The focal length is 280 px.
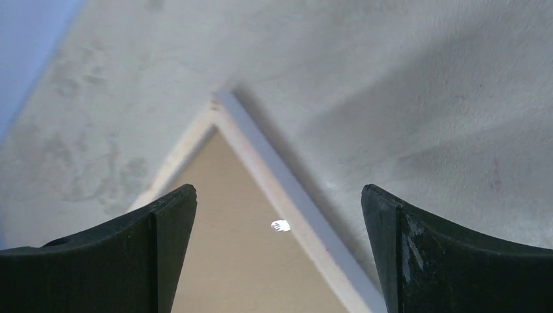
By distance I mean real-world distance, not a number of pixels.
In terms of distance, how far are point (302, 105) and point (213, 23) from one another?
9.8 centimetres

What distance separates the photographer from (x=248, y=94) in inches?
8.30

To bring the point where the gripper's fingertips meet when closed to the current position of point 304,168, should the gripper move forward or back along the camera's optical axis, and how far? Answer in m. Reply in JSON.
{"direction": "forward", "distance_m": 0.049}

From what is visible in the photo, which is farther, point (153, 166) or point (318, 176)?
point (153, 166)

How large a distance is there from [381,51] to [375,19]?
17 mm

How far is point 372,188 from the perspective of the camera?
5.45 inches

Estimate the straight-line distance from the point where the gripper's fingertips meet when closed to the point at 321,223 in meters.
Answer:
0.065

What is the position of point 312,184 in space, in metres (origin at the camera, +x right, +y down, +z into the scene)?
(0.021, 0.016, 0.197)

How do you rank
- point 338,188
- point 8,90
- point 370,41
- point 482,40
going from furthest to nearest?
1. point 8,90
2. point 338,188
3. point 370,41
4. point 482,40

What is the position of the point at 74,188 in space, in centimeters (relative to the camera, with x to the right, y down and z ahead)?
(-28.8, 3.7, 38.9)

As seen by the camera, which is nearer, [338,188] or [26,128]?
[338,188]

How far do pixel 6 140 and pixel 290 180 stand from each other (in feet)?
1.858

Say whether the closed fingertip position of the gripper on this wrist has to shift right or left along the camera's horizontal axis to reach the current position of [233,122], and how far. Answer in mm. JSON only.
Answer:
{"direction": "left", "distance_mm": 36}

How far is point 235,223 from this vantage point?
0.242 m

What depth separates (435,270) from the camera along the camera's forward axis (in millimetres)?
80

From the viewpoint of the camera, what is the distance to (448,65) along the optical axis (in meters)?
0.144

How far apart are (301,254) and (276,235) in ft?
0.079

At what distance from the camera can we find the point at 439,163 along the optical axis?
0.155 m

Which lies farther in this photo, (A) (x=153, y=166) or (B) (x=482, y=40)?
(A) (x=153, y=166)

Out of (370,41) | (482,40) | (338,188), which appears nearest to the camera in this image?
(482,40)

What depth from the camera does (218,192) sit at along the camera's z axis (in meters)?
0.246

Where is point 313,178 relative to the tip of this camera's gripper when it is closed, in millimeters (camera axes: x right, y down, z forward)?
(23, -3, 47)

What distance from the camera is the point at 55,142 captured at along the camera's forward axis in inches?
15.51

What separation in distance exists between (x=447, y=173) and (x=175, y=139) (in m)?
0.219

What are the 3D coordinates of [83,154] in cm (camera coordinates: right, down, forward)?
(-25.4, -0.8, 35.9)

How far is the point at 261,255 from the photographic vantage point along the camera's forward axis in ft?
0.769

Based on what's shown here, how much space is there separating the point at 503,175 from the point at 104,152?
37.4cm
